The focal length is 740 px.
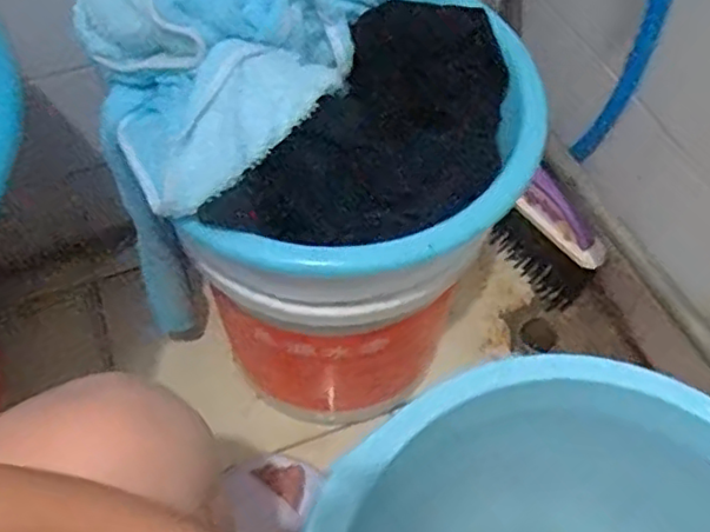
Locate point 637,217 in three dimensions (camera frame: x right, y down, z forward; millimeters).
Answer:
(304, -55, 809)

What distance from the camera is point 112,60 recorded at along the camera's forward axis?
55.2 cm

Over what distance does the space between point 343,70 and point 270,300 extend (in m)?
0.20

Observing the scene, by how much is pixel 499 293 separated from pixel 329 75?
522 millimetres

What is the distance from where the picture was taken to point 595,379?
51.2 centimetres

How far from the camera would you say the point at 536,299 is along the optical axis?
0.98m

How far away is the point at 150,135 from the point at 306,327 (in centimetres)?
21.3

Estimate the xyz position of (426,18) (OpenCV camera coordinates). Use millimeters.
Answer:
(58, -202, 588)

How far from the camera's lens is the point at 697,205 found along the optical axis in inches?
28.88

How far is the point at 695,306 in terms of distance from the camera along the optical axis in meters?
0.76

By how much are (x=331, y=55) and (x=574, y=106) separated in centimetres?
40.6

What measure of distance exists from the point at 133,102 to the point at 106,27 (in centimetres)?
6.1

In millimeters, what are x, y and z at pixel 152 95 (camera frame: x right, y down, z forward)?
(-156, -132, 557)

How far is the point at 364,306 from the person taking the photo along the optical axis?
0.61 m

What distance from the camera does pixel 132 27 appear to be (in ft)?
1.68

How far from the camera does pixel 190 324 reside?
88.9 cm

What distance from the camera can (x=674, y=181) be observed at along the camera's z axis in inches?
29.63
